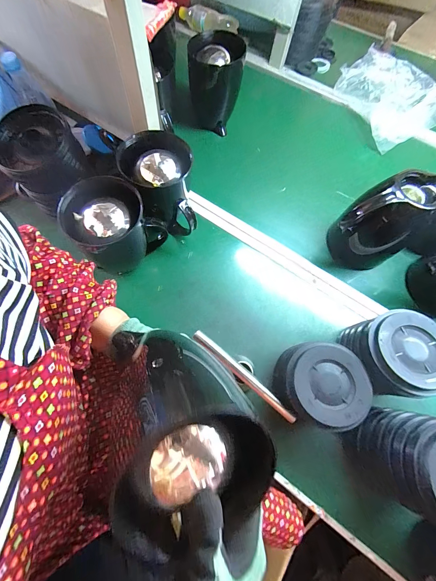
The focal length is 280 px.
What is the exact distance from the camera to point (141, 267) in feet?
1.893

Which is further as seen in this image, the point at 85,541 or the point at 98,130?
the point at 98,130

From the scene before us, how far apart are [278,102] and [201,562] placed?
3.224ft

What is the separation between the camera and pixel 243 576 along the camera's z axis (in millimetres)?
242

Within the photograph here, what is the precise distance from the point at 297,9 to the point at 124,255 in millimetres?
803

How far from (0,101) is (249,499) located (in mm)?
764

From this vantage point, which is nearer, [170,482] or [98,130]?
[170,482]

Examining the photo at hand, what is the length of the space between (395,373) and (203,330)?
31.4 centimetres

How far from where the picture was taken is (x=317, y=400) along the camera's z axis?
44.3cm

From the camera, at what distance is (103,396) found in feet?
1.304

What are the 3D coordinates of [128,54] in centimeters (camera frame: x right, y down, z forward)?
(-16.2, -42.5, 43.3)

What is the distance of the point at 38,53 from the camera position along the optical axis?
530 millimetres

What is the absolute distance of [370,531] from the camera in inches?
19.64

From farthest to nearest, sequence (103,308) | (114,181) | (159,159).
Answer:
(159,159) → (114,181) → (103,308)

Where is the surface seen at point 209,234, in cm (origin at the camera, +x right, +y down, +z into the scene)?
(-2.6, -13.5, 61.9)

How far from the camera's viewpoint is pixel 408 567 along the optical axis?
19.07 inches

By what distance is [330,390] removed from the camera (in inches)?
17.63

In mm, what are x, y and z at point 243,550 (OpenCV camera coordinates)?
(17, 203, 249)

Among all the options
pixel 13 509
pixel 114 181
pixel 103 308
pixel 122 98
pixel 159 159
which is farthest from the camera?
pixel 122 98

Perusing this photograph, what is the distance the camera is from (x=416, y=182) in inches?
18.81

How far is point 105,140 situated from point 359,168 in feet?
2.142

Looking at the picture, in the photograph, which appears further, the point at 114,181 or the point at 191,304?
the point at 191,304

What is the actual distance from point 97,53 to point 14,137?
229 millimetres
